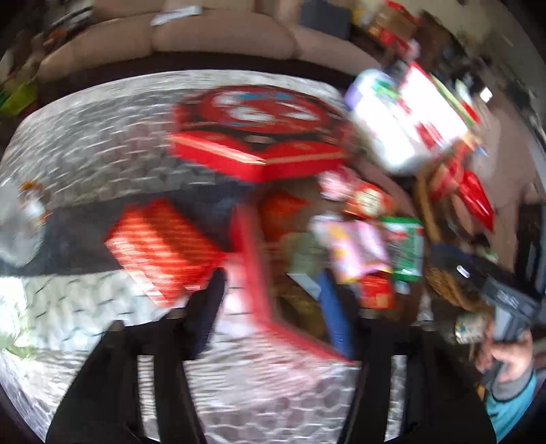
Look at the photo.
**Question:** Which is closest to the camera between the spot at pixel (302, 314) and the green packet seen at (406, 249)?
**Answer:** The spot at pixel (302, 314).

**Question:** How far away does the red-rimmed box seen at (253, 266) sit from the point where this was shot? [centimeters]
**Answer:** Roughly 17.9 cm.

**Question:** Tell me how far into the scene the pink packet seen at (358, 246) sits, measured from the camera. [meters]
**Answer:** Roughly 0.235 m.

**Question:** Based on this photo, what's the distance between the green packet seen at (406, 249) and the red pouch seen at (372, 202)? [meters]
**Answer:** Roughly 0.086 m.

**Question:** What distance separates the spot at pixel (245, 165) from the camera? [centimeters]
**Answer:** Roughly 19.3 cm.

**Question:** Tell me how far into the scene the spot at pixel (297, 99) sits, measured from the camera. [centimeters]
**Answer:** Roughly 29.8 cm.

